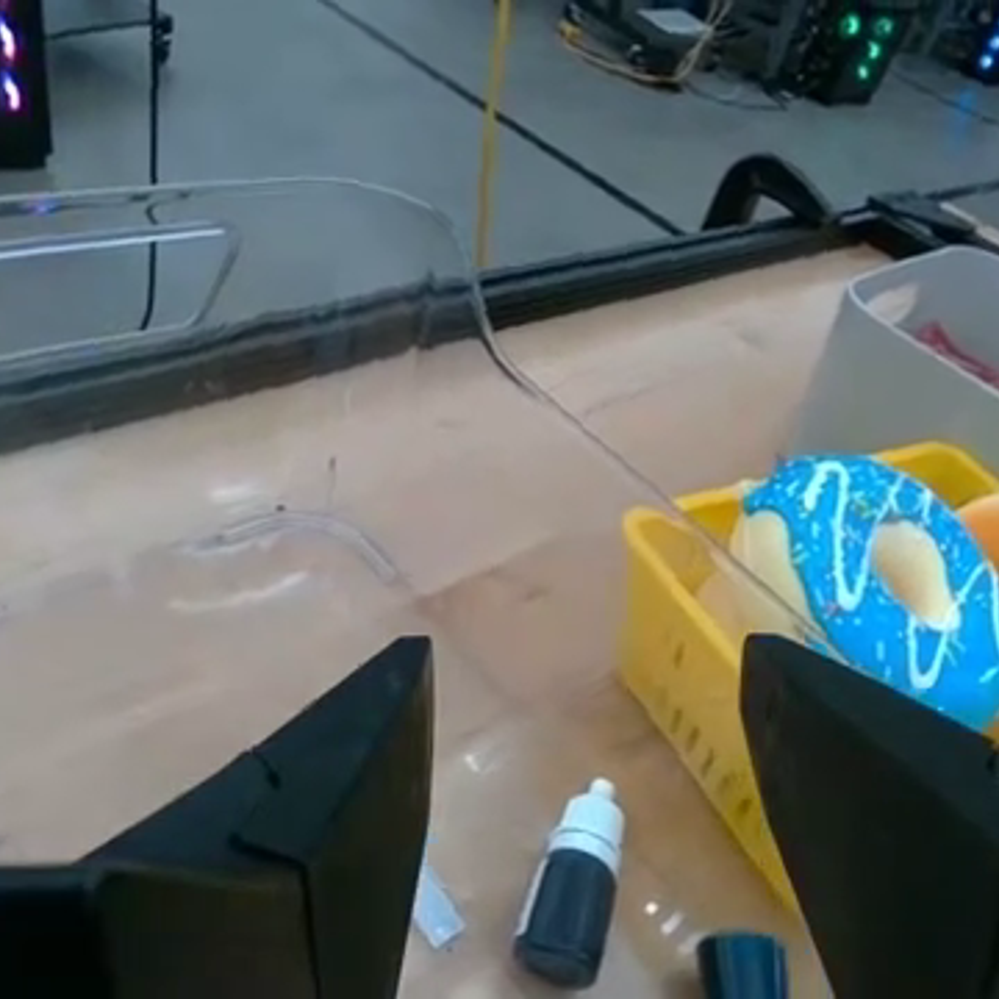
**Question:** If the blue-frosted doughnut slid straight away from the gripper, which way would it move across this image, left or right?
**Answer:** Right.

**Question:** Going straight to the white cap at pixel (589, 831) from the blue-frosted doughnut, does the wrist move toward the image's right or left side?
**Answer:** Left.

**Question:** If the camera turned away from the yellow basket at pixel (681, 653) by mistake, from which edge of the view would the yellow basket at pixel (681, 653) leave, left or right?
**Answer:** Right.

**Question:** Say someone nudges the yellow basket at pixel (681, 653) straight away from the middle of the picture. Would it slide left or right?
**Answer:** Right.

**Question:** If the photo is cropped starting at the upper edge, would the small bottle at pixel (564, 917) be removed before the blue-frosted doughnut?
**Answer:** No.

